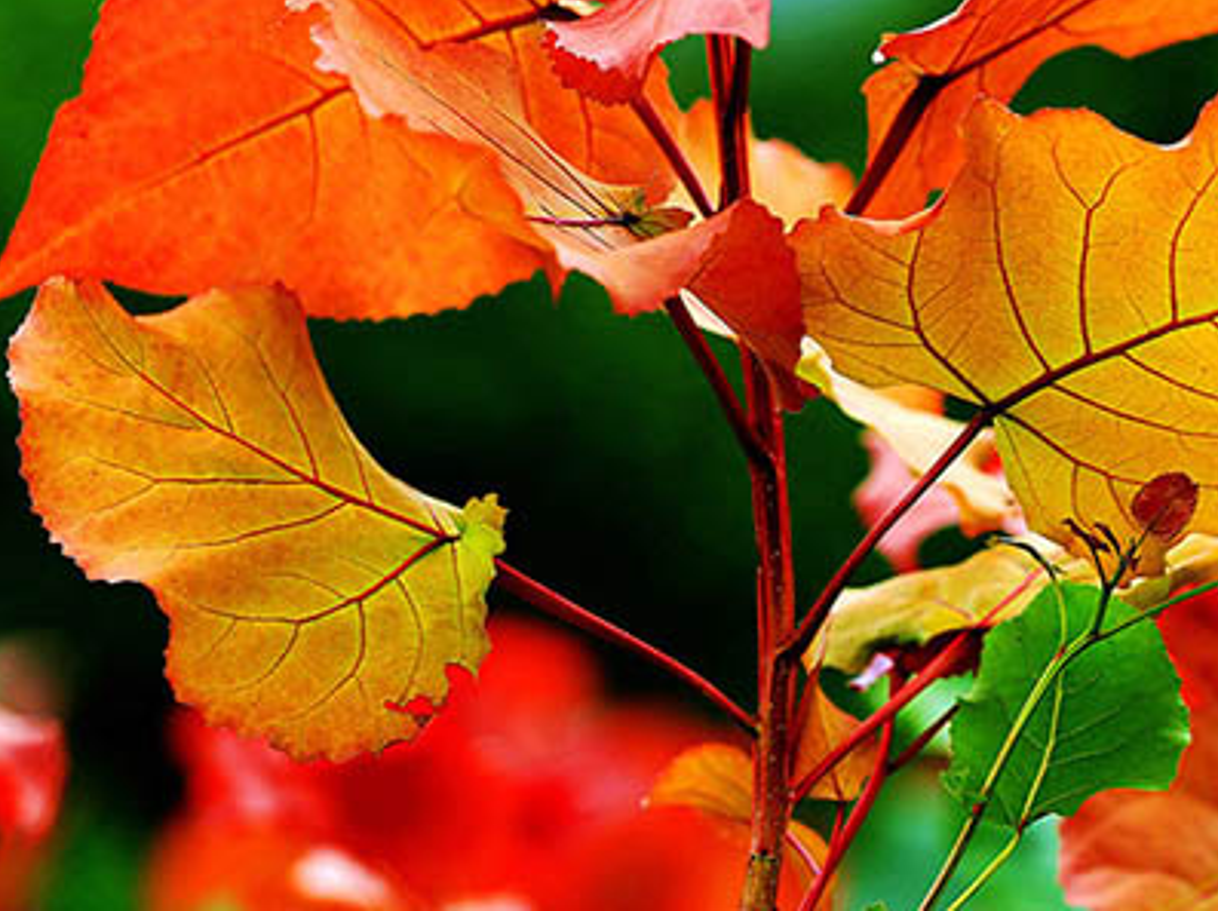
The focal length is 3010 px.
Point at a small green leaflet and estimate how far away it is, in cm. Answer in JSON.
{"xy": [1066, 710], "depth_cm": 31.1}
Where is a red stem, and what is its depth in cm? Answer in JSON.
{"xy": [615, 636], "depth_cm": 31.8}
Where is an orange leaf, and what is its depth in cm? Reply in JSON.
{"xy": [1170, 305], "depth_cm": 29.7}
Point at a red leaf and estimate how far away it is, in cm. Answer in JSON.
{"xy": [259, 102], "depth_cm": 33.4}
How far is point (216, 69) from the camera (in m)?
0.330
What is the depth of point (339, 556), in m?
0.310
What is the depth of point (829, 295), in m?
0.296
